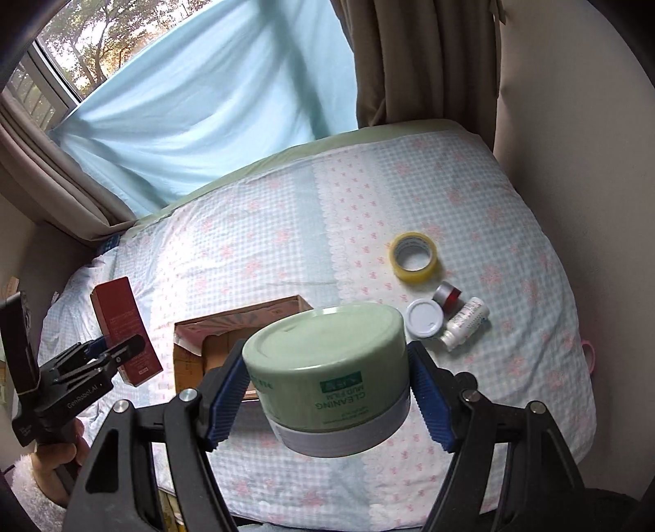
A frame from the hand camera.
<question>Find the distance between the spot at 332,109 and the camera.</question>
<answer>825 mm.</answer>
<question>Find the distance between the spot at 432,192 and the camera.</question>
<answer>540 mm.</answer>
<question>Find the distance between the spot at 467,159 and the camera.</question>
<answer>553 mm.</answer>
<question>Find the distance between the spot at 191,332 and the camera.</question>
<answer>510 mm.</answer>
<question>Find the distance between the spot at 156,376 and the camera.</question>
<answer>549 mm.</answer>
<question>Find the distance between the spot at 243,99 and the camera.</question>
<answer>705 mm.</answer>
